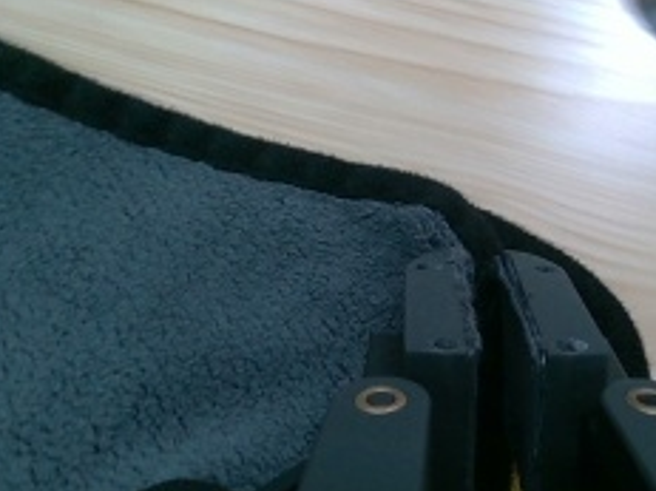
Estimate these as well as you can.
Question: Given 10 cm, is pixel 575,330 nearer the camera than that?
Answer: yes

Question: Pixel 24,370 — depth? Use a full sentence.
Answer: Along the camera's viewing axis, pixel 24,370 is 10.0 cm out.

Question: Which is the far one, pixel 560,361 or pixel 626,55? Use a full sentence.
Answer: From the camera's viewpoint, the farther of pixel 560,361 and pixel 626,55 is pixel 626,55.

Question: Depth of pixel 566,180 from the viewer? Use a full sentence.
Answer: Looking through the camera, pixel 566,180 is about 13.1 cm away.

